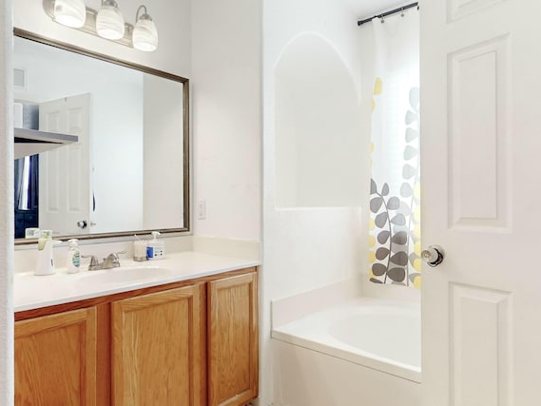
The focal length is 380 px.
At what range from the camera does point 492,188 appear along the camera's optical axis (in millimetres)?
1215

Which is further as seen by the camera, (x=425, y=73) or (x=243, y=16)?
(x=243, y=16)

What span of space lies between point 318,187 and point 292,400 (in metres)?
1.54

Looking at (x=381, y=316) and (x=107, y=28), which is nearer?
(x=107, y=28)

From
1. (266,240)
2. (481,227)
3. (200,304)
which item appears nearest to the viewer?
(481,227)

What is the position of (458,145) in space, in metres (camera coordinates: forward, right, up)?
(1.30, 0.65, 0.20)

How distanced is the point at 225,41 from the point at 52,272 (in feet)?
5.01

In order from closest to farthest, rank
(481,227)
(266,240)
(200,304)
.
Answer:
1. (481,227)
2. (200,304)
3. (266,240)

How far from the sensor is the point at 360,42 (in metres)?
2.80

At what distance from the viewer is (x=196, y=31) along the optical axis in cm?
239

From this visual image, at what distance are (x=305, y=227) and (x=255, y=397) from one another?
99 centimetres

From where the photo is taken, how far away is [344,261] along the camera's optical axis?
8.77 feet

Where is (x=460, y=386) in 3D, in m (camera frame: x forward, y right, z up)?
(1.29, 0.65, -0.63)

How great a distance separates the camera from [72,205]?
6.34 feet

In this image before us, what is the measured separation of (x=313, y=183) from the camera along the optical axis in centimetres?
302

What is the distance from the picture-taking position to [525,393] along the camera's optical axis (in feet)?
3.75

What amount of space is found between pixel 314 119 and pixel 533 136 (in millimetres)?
1971

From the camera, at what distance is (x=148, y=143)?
2268 millimetres

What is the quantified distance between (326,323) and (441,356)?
3.18ft

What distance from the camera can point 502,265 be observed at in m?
1.19

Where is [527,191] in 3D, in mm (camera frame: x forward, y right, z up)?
(1141, 783, 35)

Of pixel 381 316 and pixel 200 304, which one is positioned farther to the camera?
pixel 381 316

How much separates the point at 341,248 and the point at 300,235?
1.52 feet
